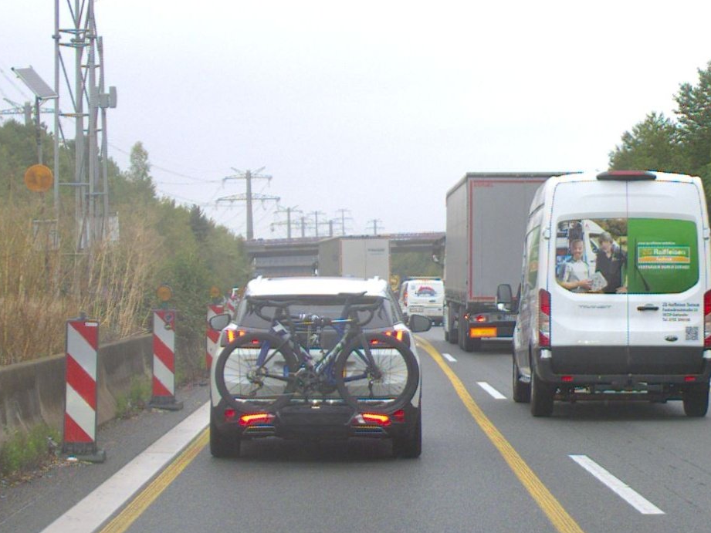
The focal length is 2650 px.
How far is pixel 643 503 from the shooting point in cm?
1830

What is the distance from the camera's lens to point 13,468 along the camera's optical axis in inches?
759

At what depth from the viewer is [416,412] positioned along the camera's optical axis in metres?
21.5

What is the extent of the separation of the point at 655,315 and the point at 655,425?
132 cm

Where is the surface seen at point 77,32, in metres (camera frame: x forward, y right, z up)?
(37.90, -3.97, 3.32)

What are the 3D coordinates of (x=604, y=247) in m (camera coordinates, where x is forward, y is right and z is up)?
(28.84, 2.72, 0.21)

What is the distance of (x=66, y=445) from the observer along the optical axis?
70.7 feet

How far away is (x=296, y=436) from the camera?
21083 mm

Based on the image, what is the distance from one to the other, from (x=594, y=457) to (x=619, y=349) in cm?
576

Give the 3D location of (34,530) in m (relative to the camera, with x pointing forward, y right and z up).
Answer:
(16.10, -1.96, -1.60)

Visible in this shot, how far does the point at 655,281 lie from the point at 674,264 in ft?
0.92

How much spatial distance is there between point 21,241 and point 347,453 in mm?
7482

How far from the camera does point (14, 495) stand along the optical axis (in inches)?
730

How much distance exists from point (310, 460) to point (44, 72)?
529 inches

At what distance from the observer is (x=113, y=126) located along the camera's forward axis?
125ft

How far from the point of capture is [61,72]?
110ft

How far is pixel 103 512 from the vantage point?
17.4 meters

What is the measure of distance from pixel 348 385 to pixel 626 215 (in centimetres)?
827
